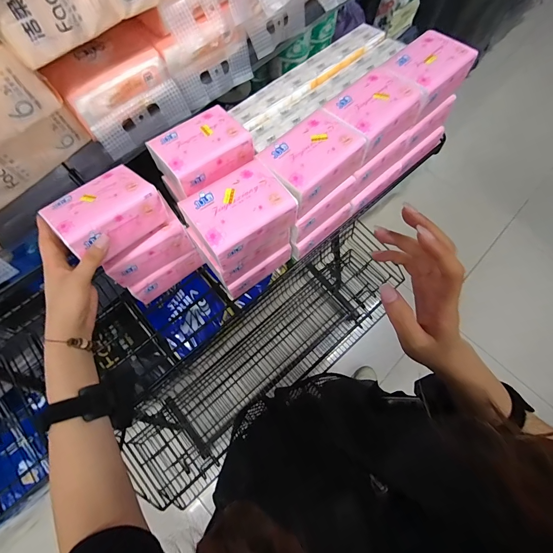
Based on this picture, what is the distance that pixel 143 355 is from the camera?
98.6 cm

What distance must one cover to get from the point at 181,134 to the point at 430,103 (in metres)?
0.365

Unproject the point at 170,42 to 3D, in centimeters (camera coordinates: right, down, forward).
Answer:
(-16.2, -35.6, 48.5)

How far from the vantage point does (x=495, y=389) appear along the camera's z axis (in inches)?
12.56

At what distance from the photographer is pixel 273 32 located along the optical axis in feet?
1.916

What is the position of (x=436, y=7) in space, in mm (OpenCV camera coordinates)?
(508, -856, 1015)

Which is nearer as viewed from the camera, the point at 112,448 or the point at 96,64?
the point at 112,448

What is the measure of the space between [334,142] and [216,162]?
15.7cm

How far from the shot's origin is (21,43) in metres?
0.360

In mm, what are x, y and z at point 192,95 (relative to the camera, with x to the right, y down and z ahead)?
(-145, -311, 548)

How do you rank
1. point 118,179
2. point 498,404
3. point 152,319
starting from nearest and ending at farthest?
point 498,404 < point 118,179 < point 152,319

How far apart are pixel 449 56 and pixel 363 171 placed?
0.202 metres

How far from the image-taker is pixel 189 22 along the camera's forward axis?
47.8cm

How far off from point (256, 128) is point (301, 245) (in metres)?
0.183

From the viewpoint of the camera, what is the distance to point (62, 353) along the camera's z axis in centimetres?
34.0

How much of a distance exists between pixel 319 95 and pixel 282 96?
5.7cm

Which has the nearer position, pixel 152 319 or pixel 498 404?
pixel 498 404

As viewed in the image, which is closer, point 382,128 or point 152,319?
point 382,128

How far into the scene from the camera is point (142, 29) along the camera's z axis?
1.630 feet

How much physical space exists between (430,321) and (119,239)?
0.351 meters

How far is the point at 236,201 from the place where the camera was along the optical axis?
14.94 inches

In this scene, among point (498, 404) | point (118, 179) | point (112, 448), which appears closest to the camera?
point (498, 404)

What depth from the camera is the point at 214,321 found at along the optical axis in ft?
3.495
